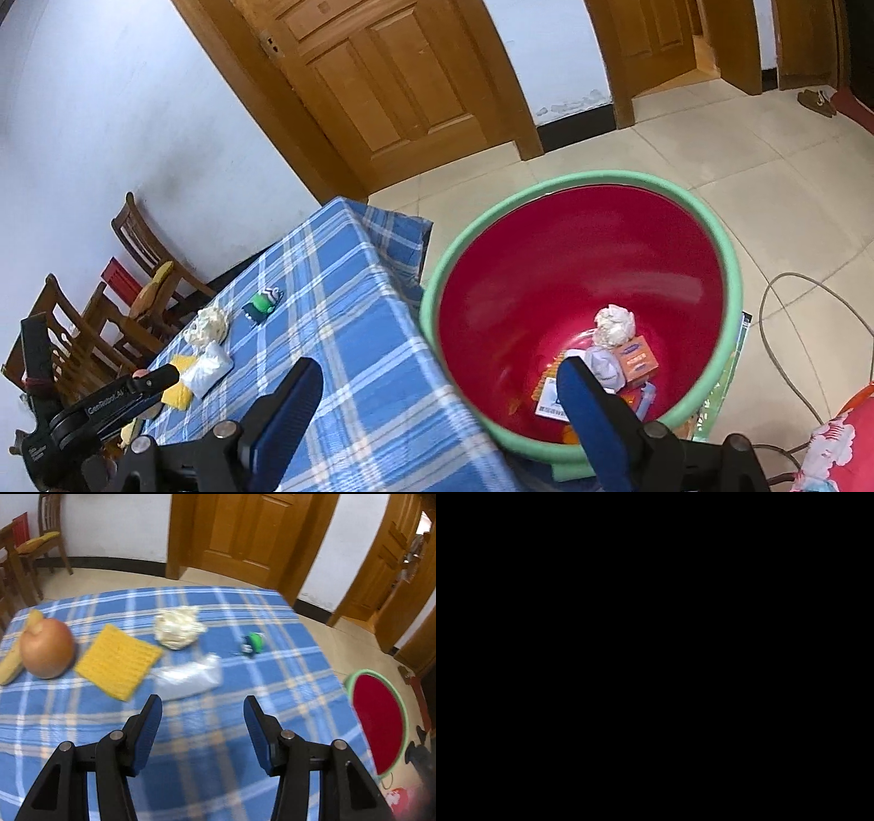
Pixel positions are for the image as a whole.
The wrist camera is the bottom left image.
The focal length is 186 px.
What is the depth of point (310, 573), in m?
1.033
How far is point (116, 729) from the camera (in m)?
0.157
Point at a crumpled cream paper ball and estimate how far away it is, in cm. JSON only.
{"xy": [178, 628], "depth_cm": 20.0}
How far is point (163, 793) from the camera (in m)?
0.127
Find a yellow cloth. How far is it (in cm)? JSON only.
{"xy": [118, 660], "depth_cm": 19.1}
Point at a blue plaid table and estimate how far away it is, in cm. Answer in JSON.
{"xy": [177, 738], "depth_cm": 16.3}
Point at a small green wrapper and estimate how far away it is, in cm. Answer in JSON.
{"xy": [253, 642], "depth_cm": 23.3}
